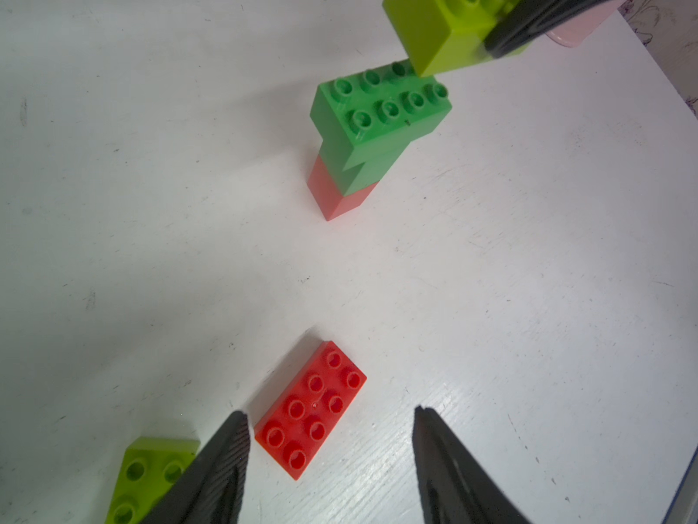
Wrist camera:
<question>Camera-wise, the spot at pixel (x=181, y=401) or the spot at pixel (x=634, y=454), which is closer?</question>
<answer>the spot at pixel (x=181, y=401)</answer>
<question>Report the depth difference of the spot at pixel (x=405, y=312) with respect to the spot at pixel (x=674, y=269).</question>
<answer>approx. -4.9 inches</answer>
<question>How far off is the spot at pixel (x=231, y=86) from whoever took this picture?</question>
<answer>approx. 8.6 inches</answer>
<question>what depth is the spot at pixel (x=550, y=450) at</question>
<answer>approx. 9.2 inches</answer>
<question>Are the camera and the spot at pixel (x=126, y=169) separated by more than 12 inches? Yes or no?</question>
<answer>no</answer>
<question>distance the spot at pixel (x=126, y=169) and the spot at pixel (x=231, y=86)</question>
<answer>approx. 3.8 inches</answer>
